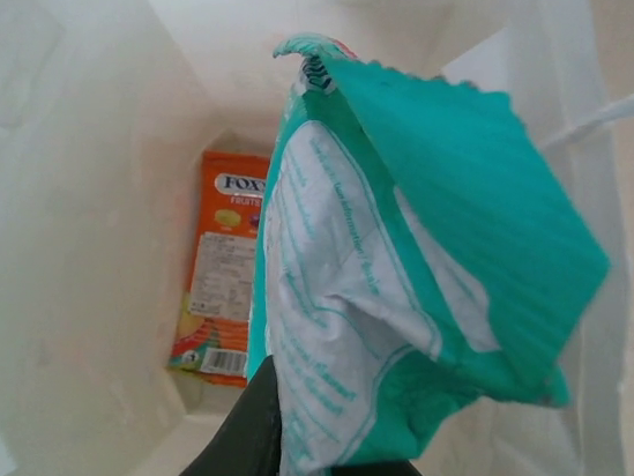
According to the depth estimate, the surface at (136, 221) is 24.0 cm from the camera.
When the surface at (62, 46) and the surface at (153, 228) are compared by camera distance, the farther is the surface at (153, 228).
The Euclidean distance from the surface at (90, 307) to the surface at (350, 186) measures 17.9 cm.
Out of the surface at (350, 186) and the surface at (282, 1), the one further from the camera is the surface at (282, 1).
